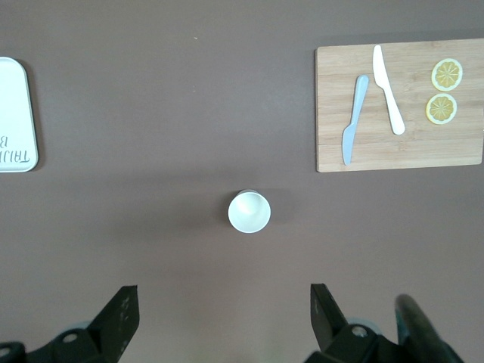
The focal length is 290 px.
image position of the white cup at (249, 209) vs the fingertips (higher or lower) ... higher
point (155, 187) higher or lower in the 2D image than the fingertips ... higher
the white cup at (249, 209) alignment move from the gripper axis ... right 2.7 centimetres, then down 4.4 centimetres
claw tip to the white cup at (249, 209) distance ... 42.8 centimetres
